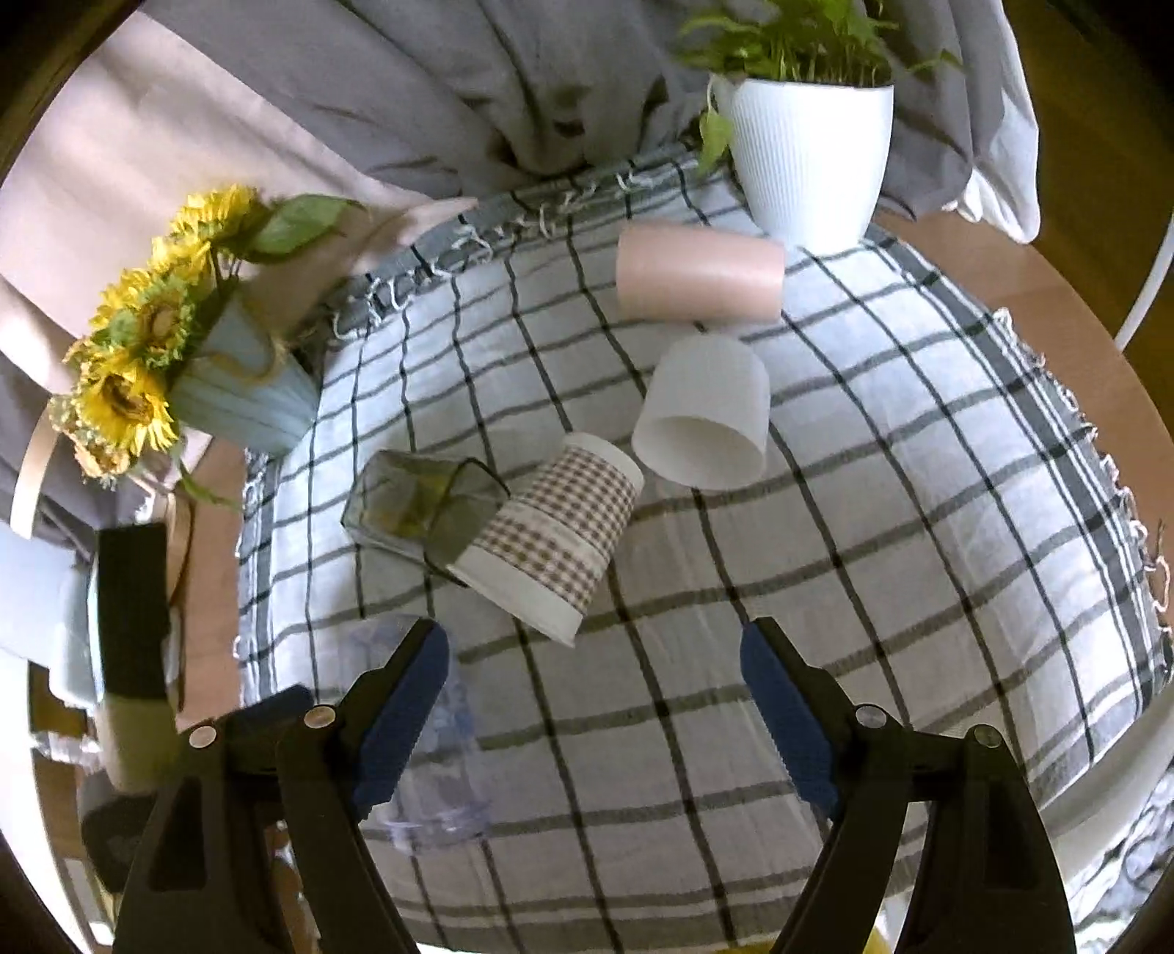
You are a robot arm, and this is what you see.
If a detector's box for the tan paper cup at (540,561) landed squarely on the white planter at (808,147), is the box displaced to the left or right of where it belongs? Right.
If the white planter were pushed straight toward the tan paper cup, which way would it move from the camera's view, left or right? Left.
